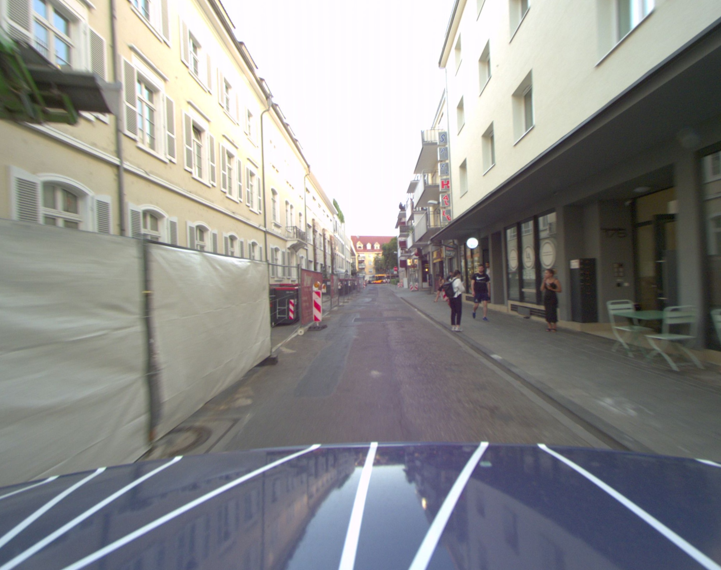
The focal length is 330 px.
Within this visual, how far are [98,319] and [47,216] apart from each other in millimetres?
7112

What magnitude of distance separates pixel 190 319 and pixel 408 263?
39.0 meters

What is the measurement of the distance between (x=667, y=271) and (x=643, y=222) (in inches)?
110

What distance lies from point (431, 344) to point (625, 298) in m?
4.63

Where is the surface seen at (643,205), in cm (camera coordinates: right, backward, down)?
(658, -727, -185)

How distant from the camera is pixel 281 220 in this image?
948 inches

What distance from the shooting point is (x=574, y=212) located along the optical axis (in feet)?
25.7

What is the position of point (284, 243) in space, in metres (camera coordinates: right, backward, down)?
(-5.67, -24.55, -3.12)

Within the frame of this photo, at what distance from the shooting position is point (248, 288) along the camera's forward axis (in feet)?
17.1

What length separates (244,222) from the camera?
17117 millimetres

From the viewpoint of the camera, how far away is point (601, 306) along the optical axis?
24.2ft

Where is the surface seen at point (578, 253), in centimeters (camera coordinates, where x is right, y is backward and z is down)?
(544, -785, -78)

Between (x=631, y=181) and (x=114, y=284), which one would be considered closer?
(x=114, y=284)

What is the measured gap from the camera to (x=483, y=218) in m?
11.0

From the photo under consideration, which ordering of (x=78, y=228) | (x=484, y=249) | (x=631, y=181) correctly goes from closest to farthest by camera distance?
(x=631, y=181) < (x=78, y=228) < (x=484, y=249)

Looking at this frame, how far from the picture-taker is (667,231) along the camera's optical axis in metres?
5.60

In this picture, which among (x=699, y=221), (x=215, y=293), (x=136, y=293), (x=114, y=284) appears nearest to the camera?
(x=114, y=284)

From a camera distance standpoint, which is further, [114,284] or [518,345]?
[518,345]

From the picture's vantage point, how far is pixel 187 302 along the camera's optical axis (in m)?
3.50

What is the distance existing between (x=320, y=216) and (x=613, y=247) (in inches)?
1537

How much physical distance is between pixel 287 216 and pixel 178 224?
15.1 m

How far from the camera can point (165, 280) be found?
3.15 m
